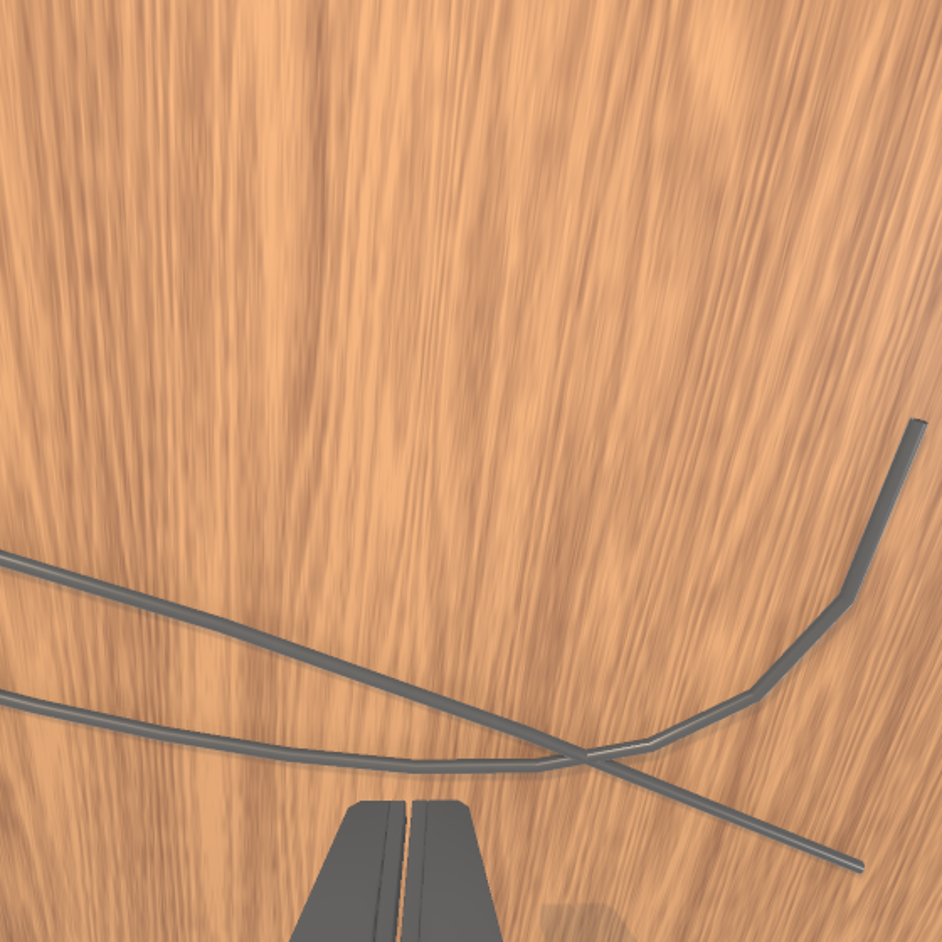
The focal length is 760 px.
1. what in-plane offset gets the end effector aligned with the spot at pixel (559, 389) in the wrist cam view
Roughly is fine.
The move is 27 mm right and 55 mm up.
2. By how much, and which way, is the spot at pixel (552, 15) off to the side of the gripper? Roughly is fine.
I'd say 23 mm right.
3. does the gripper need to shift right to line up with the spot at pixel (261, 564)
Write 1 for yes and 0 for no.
0
